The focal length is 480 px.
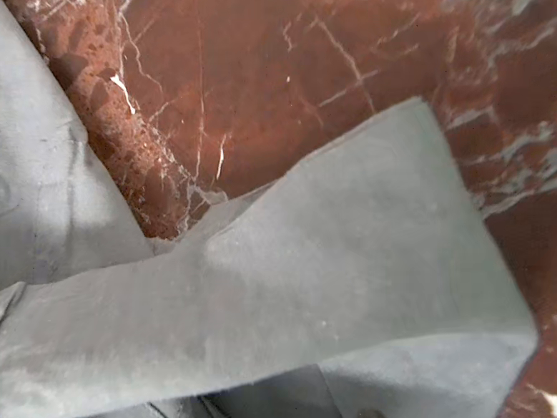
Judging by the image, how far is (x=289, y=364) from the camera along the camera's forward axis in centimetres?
14.4

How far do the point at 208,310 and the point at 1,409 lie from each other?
0.071 metres

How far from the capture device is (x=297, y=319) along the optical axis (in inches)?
5.89

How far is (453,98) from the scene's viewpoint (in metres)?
0.202

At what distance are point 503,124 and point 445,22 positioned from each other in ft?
0.140

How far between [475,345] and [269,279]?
6.9cm

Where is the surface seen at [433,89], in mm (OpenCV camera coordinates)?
(58, -45, 204)

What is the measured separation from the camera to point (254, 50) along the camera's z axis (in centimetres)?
22.9

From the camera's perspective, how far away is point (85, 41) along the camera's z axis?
10.46 inches

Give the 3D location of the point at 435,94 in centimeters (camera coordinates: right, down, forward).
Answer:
(5.8, -4.3, 20.4)

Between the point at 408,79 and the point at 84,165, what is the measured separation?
0.522ft

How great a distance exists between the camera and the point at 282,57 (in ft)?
0.737

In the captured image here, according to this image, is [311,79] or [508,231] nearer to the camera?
[508,231]

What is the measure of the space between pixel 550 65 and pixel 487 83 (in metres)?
0.019

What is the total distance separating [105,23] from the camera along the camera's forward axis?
0.859 ft

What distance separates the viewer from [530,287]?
19.2 centimetres

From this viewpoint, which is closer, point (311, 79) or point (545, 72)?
point (545, 72)

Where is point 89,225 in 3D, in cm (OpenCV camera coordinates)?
(-9.9, 0.8, 23.9)

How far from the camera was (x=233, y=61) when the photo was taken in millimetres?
233

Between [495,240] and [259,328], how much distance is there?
9.6 centimetres
